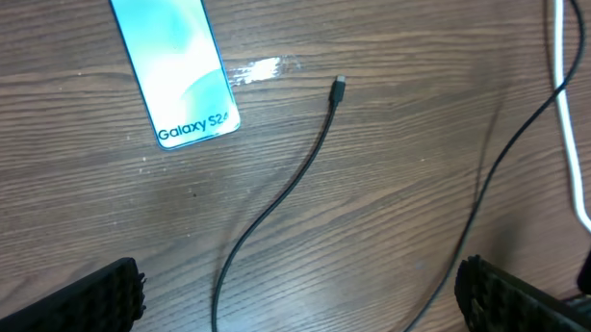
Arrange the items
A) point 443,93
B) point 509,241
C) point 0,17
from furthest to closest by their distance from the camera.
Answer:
point 509,241 > point 443,93 > point 0,17

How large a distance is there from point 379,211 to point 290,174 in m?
0.108

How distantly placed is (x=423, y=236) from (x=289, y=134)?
0.639 feet

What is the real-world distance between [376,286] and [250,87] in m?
0.250

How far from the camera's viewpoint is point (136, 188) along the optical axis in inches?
10.87

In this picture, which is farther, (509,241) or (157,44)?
(509,241)

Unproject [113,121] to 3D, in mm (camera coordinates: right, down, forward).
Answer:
(-158, -38, 269)

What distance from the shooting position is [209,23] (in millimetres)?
277

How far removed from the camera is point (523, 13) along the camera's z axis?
377mm

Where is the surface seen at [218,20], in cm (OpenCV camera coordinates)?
(-7.2, -13.4, 28.7)

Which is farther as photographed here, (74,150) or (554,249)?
(554,249)

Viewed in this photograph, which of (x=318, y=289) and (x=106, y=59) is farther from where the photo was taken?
(x=318, y=289)

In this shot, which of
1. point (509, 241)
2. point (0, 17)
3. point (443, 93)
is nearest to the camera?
point (0, 17)

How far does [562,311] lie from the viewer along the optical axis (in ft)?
0.209

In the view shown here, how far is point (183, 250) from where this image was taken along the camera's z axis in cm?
28.9

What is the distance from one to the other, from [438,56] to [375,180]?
6.20 inches

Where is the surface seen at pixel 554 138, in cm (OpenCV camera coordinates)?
(33.3, -3.6, 40.0)

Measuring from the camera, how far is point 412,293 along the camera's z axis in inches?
14.03

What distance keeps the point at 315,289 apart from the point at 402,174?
0.155m

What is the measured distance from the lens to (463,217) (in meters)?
0.369

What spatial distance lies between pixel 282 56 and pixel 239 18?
0.052m

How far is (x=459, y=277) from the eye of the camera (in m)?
0.091

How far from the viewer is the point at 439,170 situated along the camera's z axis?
1.172 feet
